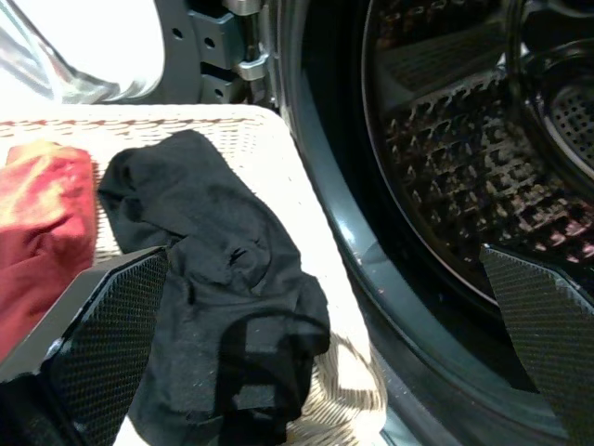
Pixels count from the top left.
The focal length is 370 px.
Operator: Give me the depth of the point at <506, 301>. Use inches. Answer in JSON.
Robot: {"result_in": 3.8}
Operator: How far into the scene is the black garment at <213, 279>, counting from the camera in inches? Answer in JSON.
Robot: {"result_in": 11.1}
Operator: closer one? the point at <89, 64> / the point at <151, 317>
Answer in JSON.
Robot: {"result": "point at <151, 317>"}
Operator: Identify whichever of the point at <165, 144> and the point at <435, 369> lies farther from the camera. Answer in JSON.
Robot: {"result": "point at <165, 144>"}
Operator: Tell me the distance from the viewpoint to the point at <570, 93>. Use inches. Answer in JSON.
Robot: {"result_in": 20.3}
